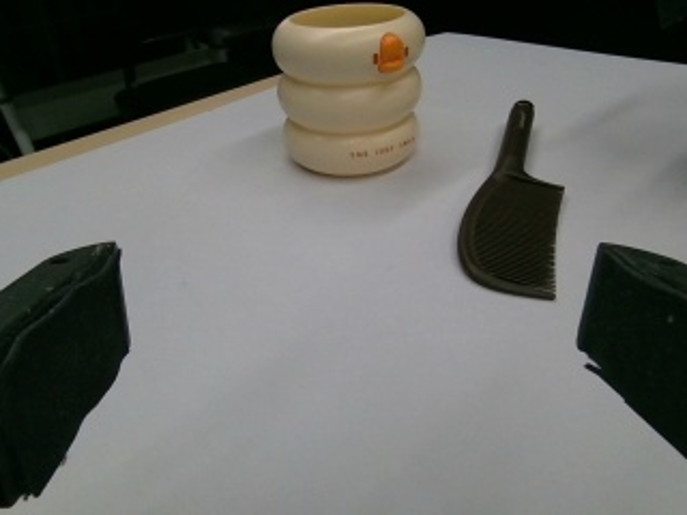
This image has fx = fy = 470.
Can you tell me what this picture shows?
A cream ringed cup with an orange duck-bill design and a dark comb sit on a white tabletop, with two dark gripper fingers at the sides.

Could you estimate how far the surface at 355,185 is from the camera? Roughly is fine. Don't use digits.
three hundred thirty millimetres

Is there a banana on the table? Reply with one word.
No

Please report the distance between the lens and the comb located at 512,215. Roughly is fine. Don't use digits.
two hundred seventy-seven millimetres

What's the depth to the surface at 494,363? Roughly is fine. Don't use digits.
two hundred three millimetres

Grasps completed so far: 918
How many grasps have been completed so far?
So far, 918 grasps have been completed.

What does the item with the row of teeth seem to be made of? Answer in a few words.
Dark plastic, it seems.

